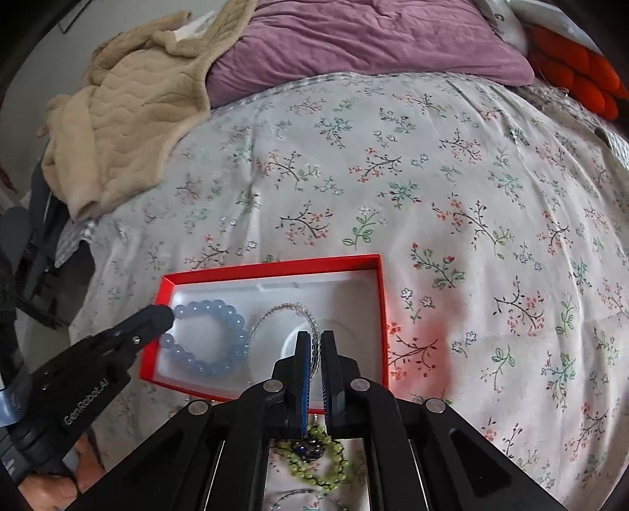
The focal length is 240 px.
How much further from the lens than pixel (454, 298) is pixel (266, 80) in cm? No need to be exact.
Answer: It's 22 centimetres farther away.
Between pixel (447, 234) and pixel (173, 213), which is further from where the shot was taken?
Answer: The farther one is pixel (173, 213).
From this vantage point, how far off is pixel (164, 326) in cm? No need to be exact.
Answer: Estimated at 14 centimetres.
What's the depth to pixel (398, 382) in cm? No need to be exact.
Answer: Pixel (398, 382) sits about 15 centimetres away.
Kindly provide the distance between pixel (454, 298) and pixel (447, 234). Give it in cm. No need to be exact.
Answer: It's about 6 centimetres.
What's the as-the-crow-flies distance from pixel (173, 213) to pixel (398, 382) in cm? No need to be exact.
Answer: They're about 37 centimetres apart.
